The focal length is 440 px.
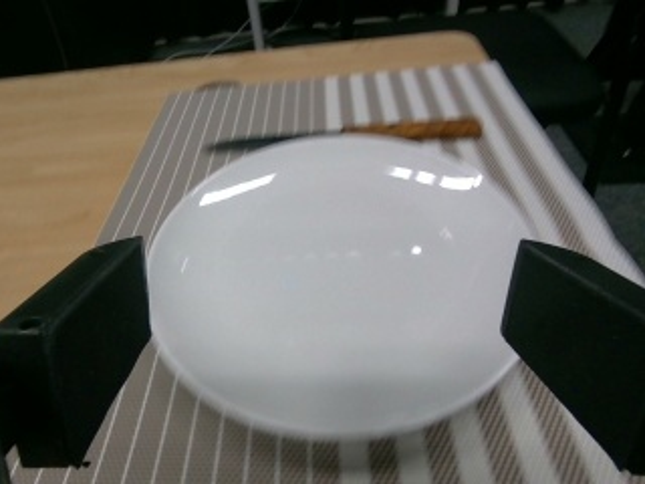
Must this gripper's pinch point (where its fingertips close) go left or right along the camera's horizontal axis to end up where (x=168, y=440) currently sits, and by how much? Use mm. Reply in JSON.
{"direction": "left", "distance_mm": 65}

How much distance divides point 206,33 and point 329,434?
2250mm

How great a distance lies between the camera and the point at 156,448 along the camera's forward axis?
0.181 metres

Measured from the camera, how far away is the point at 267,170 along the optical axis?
11.33 inches

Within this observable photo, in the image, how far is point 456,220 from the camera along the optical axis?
0.253 metres

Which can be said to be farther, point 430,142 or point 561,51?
point 561,51

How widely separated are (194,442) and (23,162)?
0.981 feet

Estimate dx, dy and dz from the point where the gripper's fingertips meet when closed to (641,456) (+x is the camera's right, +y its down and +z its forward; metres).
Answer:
(0.051, 0.027, -0.040)

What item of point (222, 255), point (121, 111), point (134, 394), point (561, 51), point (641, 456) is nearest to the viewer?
point (641, 456)

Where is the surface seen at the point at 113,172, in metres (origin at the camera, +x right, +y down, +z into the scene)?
(-0.162, -0.054, 0.326)

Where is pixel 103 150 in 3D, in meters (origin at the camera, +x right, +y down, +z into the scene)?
(-0.182, -0.077, 0.349)

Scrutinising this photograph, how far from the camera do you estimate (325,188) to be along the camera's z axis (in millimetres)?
284

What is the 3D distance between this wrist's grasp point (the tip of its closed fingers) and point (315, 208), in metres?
0.163

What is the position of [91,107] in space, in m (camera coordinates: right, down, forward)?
(-0.224, -0.131, 0.406)

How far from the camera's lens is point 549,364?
0.089m

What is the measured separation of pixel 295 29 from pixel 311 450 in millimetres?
2163

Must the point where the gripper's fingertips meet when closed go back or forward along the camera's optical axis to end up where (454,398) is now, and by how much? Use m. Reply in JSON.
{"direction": "forward", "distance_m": 0.060}

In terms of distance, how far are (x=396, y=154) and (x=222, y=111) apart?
172 mm

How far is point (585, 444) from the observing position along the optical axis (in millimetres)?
178

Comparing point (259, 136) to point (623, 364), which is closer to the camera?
point (623, 364)

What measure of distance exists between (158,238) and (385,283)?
12.8 centimetres

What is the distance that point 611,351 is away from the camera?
0.244 feet

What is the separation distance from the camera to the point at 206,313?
0.220 metres

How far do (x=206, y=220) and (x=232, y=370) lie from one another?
0.102 m

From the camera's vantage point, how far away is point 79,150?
1.157 feet

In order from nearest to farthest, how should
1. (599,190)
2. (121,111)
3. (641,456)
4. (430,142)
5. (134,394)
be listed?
(641,456), (134,394), (430,142), (121,111), (599,190)

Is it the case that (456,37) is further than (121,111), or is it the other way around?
(456,37)
